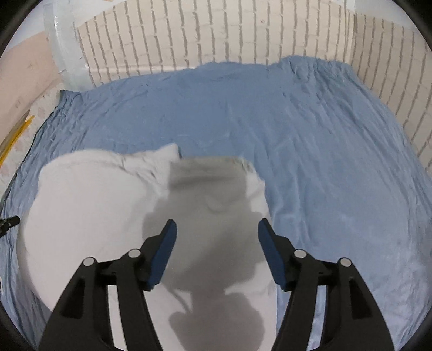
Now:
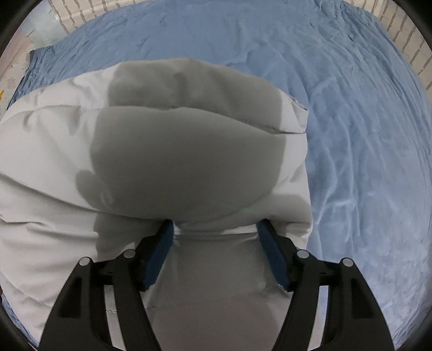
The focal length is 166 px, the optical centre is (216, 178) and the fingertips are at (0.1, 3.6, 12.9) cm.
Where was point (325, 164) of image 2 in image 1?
[274, 194]
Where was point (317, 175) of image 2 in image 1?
[269, 200]
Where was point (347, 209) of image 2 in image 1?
[294, 220]
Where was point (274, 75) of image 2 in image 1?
[245, 146]
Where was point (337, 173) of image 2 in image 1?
[283, 199]
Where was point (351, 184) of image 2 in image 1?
[296, 204]
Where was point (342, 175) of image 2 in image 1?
[287, 200]
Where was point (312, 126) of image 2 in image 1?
[267, 175]
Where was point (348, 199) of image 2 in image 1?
[294, 214]
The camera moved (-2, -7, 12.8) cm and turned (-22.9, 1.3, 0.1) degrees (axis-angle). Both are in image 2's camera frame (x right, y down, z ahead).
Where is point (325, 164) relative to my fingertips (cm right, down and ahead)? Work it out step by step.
Same point in image 1: (274, 194)
Lens distortion: too large to triangulate
Depth ≈ 15.3 cm
Right of the camera ≈ 11.9 cm
Down from the camera ≈ -1.5 cm
From the fingertips = (right, down, depth) − fingertips = (11.9, -1.5, 15.3) − (0.1, 3.6, 12.9) = (11.8, -5.1, 2.4) cm
Would the fingertips close on that exact spot? no
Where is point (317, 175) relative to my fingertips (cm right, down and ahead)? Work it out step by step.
Same point in image 1: (269, 200)
Lens distortion: too large to triangulate
Depth ≈ 15.2 cm
Right of the camera ≈ 10.6 cm
Down from the camera ≈ -0.3 cm
From the fingertips = (right, down, depth) − fingertips = (10.6, -0.3, 15.2) − (0.1, 3.6, 12.9) = (10.5, -3.9, 2.3) cm
Would the fingertips close on that exact spot? no
